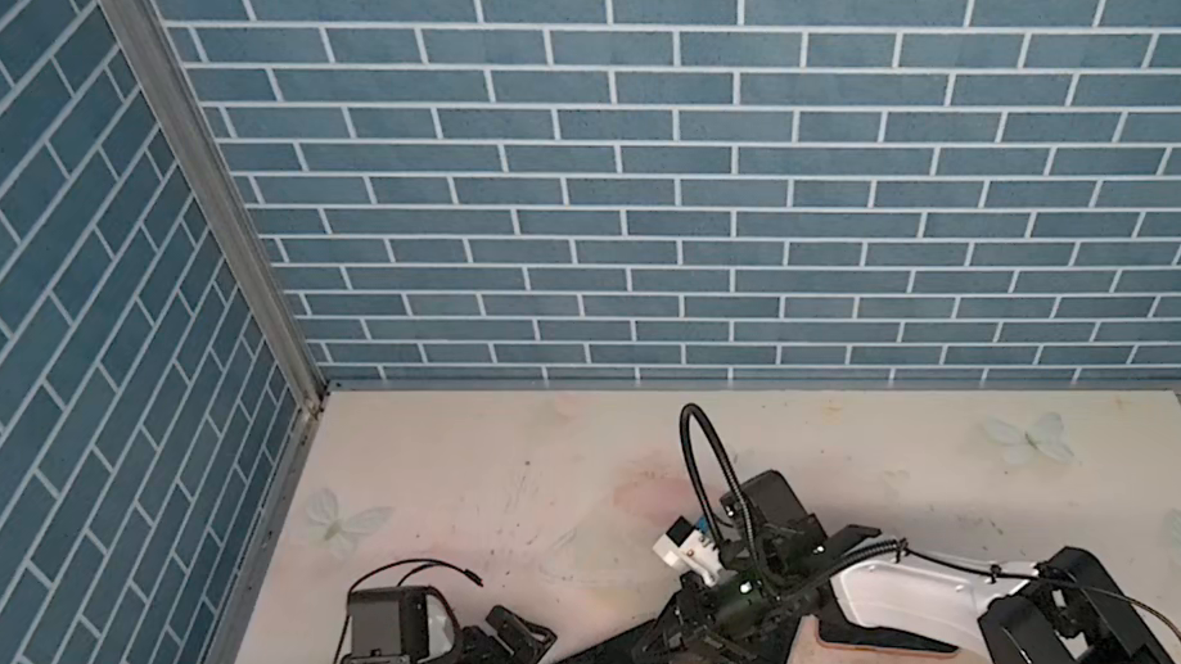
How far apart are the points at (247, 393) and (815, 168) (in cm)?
71.7
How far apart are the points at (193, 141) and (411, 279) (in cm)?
26.2
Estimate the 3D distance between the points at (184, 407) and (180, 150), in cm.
26.5
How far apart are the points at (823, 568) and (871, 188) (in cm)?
49.5
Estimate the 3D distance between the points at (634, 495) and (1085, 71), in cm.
66.2
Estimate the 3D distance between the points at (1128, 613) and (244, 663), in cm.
86.1
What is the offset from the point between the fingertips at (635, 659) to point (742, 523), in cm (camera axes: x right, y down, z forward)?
10.3, -13.7, -8.0
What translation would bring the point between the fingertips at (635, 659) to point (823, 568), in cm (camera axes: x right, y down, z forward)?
16.6, -10.6, -16.4
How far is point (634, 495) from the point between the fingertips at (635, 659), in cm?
26.2
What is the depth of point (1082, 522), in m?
1.107
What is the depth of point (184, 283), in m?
0.994
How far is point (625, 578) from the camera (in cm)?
104.6
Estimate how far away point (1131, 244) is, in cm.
110.9
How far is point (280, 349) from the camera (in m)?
1.197
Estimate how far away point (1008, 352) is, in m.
1.238
